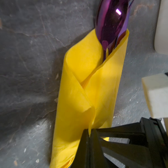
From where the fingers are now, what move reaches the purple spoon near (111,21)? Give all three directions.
Looks like 2.7 cm to the right, 9.6 cm up and 5.9 cm forward.
